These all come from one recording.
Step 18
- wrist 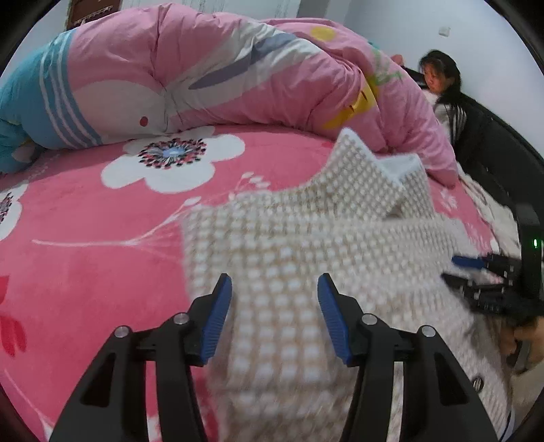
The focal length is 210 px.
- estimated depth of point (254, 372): 10.1 cm.
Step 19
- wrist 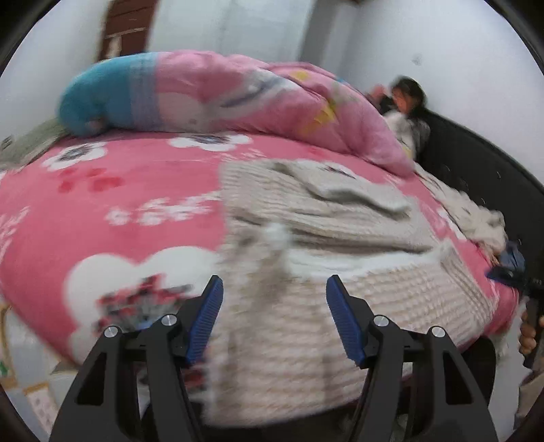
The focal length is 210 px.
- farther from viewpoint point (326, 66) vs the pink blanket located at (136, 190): Point (326, 66).
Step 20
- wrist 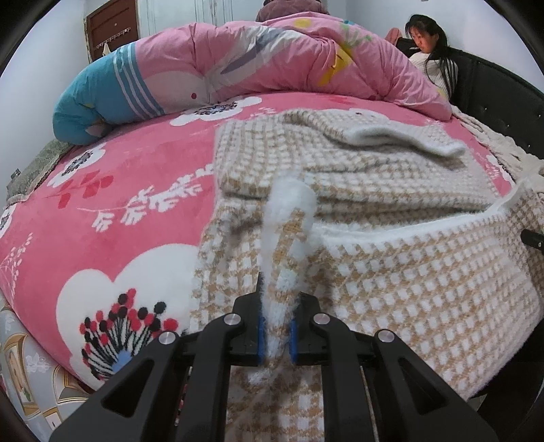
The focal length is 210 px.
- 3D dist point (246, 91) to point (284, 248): 63.2 cm.
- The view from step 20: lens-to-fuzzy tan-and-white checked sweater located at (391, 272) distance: 12.1 cm.
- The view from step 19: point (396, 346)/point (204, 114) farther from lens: Point (204, 114).
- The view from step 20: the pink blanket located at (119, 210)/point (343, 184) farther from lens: The pink blanket located at (119, 210).
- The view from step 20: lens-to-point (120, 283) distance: 14.4 cm.
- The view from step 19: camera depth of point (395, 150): 70.9 cm.
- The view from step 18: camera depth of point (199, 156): 30.5 cm.
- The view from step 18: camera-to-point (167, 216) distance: 20.7 cm.
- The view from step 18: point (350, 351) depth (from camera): 6.6 cm.
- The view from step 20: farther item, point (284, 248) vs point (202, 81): Point (202, 81).
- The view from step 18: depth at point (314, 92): 34.9 cm.
